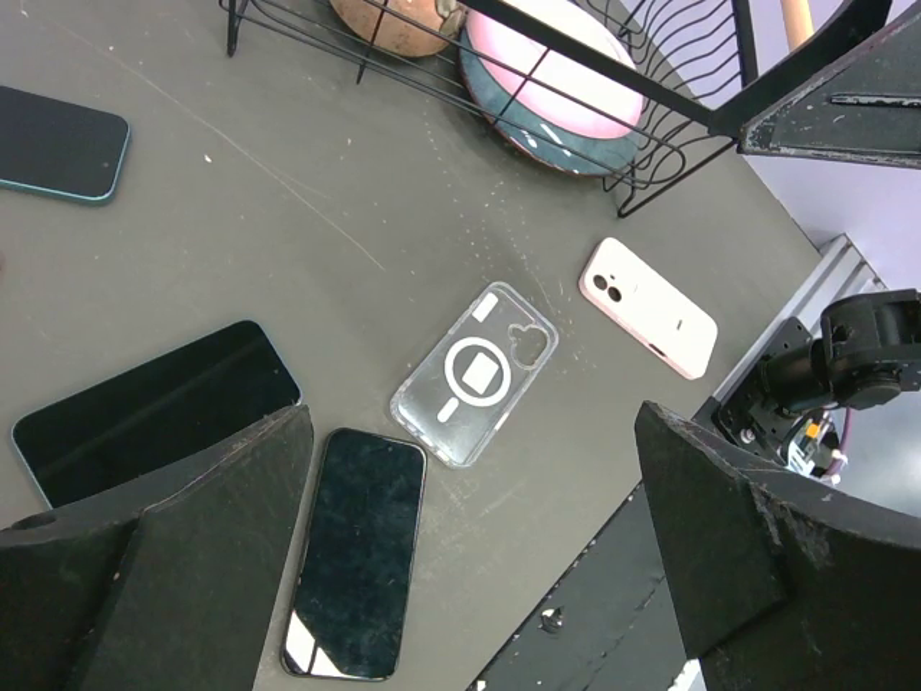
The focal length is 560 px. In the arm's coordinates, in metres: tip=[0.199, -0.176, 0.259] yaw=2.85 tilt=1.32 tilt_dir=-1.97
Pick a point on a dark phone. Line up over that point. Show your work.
Dark phone: pixel (151, 416)
Going straight down, the gripper lands at: (321, 524)
Error right in the image ≈ -0.107 m
Error up in the image ≈ 0.054 m
Image right, in the arm's axes = (cos(yaw), sin(yaw)) = (cos(2.85), sin(2.85)) = (-0.958, 0.287)
Image up, in the arm's axes = (-sin(yaw), cos(yaw)) = (-0.287, -0.958)
Move = error right × image right + error up × image up = -0.107 × (-0.958, 0.287) + 0.054 × (-0.287, -0.958) = (0.087, -0.082) m
New position = tip + move = (0.199, -0.176) + (0.087, -0.082) = (0.286, -0.258) m
Length of the move = √(0.087² + (-0.082)²) = 0.120 m
Lined up to begin with (within 0.02 m)? 0.120 ≥ 0.02, so no
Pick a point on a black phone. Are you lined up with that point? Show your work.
Black phone: pixel (347, 619)
Going straight down, the gripper lands at: (321, 524)
Error right in the image ≈ 0.021 m
Error up in the image ≈ -0.054 m
Image right, in the arm's axes = (cos(yaw), sin(yaw)) = (cos(2.85), sin(2.85)) = (-0.958, 0.287)
Image up, in the arm's axes = (-sin(yaw), cos(yaw)) = (-0.287, -0.958)
Move = error right × image right + error up × image up = 0.021 × (-0.958, 0.287) + (-0.054) × (-0.287, -0.958) = (-0.005, 0.058) m
New position = tip + move = (0.199, -0.176) + (-0.005, 0.058) = (0.194, -0.118) m
Length of the move = √((-0.005)² + 0.058²) = 0.058 m
Lined up (within 0.02 m)? 0.058 ≥ 0.02, so no
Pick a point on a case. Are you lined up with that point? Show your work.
Case: pixel (458, 396)
Going straight down, the gripper lands at: (321, 524)
Error right in the image ≈ 0.092 m
Error up in the image ≈ 0.100 m
Image right, in the arm's axes = (cos(yaw), sin(yaw)) = (cos(2.85), sin(2.85)) = (-0.958, 0.287)
Image up, in the arm's axes = (-sin(yaw), cos(yaw)) = (-0.287, -0.958)
Move = error right × image right + error up × image up = 0.092 × (-0.958, 0.287) + 0.100 × (-0.287, -0.958) = (-0.117, -0.069) m
New position = tip + move = (0.199, -0.176) + (-0.117, -0.069) = (0.082, -0.245) m
Length of the move = √((-0.117)² + (-0.069)²) = 0.136 m
Lined up (within 0.02 m)? 0.136 ≥ 0.02, so no
